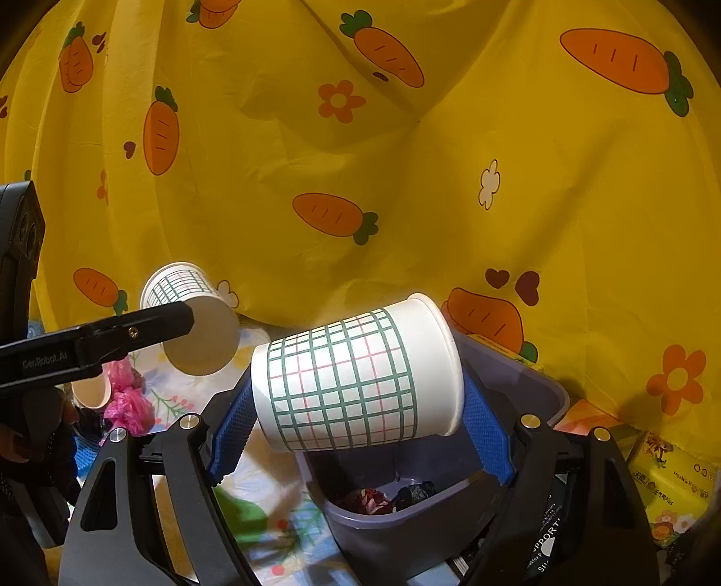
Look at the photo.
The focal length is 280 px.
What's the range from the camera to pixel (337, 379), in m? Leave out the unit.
0.10
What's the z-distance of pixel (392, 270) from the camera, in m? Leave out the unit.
0.56
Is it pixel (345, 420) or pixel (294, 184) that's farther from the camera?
pixel (294, 184)
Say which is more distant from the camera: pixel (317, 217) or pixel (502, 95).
pixel (317, 217)
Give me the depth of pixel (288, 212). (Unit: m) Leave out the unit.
0.50
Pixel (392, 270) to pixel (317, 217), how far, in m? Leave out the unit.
0.18
